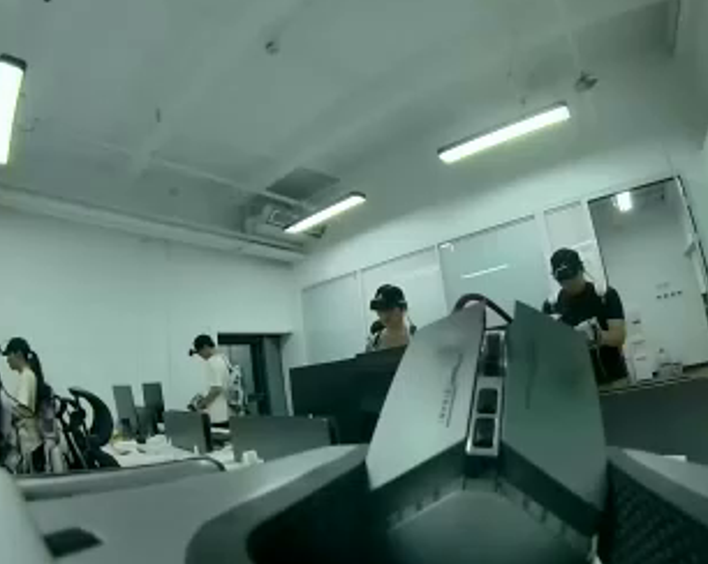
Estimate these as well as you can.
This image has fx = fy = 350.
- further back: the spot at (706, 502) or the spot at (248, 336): the spot at (248, 336)
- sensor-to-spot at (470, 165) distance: 11.4 feet
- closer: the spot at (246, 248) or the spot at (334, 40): the spot at (334, 40)
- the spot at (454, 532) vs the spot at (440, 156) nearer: the spot at (454, 532)
